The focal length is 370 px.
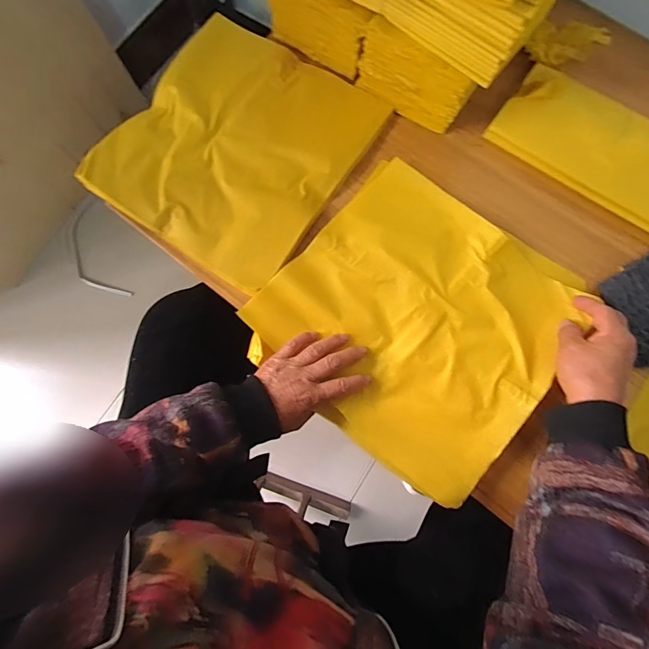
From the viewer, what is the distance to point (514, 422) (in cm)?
40.0

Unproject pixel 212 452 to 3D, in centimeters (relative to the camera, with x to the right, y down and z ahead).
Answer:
(-10.5, 12.0, 34.8)

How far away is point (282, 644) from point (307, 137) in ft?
1.698

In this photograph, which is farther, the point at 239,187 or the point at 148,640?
the point at 239,187

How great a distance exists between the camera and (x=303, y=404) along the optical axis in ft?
1.300

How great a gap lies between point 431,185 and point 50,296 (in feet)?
3.375

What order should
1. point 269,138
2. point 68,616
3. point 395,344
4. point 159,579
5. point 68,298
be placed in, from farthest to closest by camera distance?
point 68,298 > point 269,138 > point 395,344 > point 159,579 > point 68,616

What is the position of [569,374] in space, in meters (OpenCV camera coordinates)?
(0.245, 0.050, 0.372)

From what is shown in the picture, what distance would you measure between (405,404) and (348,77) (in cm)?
45.3

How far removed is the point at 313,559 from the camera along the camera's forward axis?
387mm

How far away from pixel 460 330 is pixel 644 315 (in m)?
0.211

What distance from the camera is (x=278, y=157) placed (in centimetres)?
48.2

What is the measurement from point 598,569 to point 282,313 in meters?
0.360

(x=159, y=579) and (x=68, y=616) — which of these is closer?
(x=68, y=616)

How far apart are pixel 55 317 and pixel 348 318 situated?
0.999 meters

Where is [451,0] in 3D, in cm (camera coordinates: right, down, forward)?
(13.0, -33.2, 38.2)

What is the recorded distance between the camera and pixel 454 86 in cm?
44.0

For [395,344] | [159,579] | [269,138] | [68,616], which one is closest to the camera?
[68,616]

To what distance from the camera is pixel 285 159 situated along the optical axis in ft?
1.578

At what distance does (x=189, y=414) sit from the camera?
1.147 feet

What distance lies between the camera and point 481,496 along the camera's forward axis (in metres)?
0.415

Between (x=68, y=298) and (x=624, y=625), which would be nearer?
(x=624, y=625)

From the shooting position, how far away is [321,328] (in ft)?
1.459
